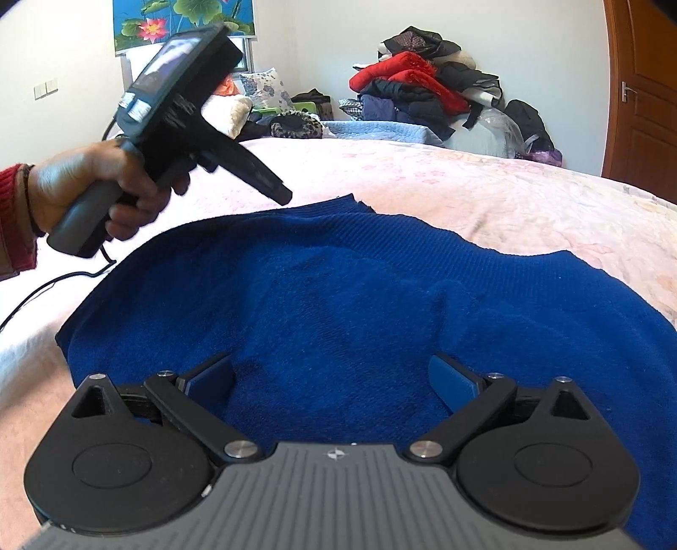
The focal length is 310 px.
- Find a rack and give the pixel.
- I don't see any rack in this image.
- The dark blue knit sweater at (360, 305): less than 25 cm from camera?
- yep
